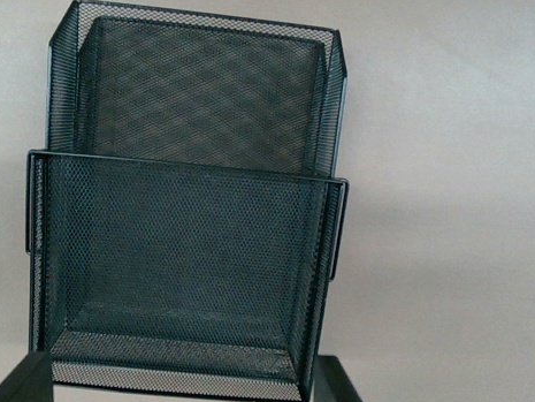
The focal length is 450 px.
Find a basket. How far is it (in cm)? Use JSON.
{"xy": [180, 275], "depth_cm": 51.2}
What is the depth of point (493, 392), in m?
0.55
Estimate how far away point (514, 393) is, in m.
0.56
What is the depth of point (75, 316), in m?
0.49
